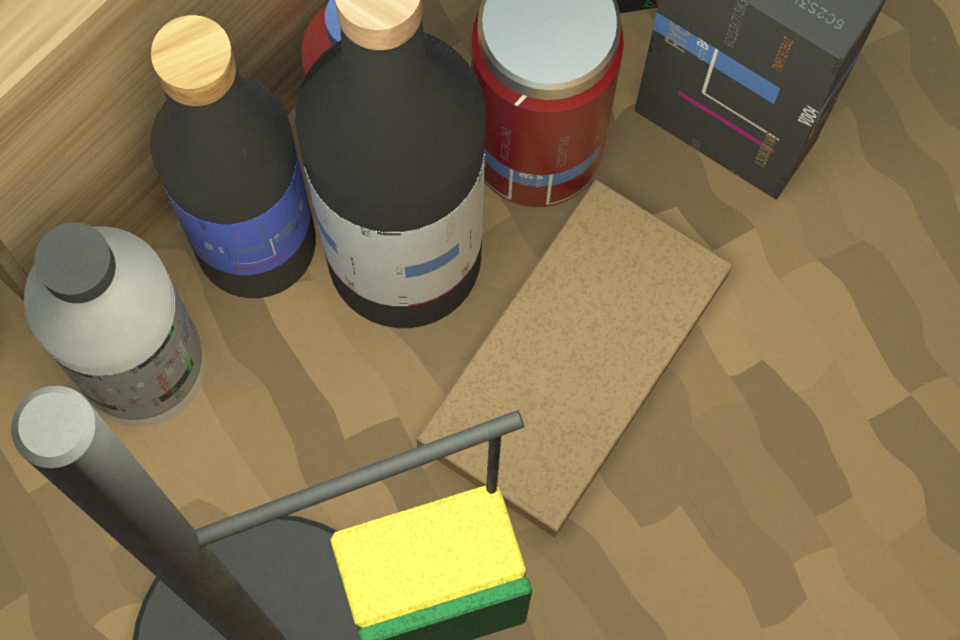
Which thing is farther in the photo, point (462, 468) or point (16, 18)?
point (462, 468)

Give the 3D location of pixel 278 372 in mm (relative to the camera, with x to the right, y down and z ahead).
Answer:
(-97, 25, 930)

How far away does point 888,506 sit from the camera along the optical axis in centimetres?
91.5

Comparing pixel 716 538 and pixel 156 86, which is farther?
pixel 716 538

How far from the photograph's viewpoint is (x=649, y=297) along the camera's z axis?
3.019 ft

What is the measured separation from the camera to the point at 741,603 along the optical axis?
0.902 m

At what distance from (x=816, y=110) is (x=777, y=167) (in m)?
0.081

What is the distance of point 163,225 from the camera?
94.0cm

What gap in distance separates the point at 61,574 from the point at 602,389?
0.882 ft

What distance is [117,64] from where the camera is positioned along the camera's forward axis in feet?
2.526

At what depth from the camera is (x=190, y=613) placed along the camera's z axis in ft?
2.902

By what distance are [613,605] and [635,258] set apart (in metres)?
0.166

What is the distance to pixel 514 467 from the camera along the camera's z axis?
898 millimetres

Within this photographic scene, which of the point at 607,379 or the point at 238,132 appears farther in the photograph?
the point at 607,379

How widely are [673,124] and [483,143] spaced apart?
0.643ft

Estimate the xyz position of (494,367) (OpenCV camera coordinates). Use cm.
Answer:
(0.7, 2.2, 91.1)

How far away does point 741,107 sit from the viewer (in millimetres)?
885
